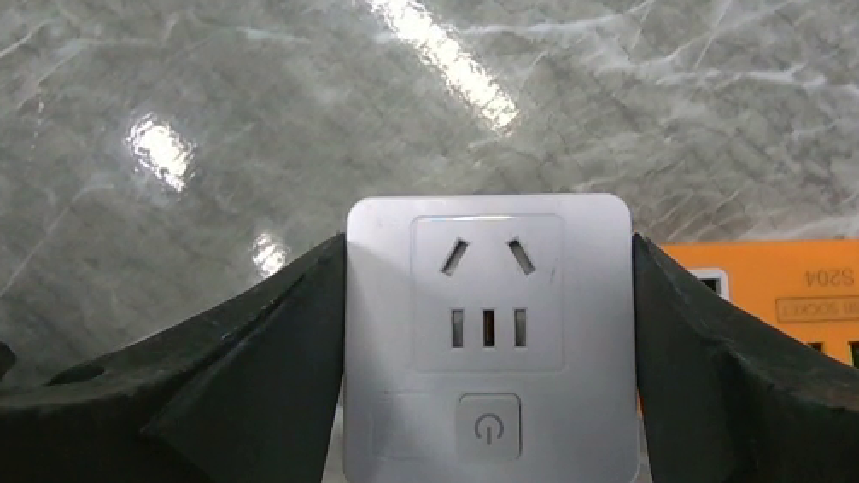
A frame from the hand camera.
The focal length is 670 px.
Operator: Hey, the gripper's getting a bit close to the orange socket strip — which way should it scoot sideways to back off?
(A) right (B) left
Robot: B
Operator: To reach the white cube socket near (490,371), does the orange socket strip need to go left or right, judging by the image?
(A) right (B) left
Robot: B
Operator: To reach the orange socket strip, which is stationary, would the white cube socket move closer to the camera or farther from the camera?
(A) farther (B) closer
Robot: A
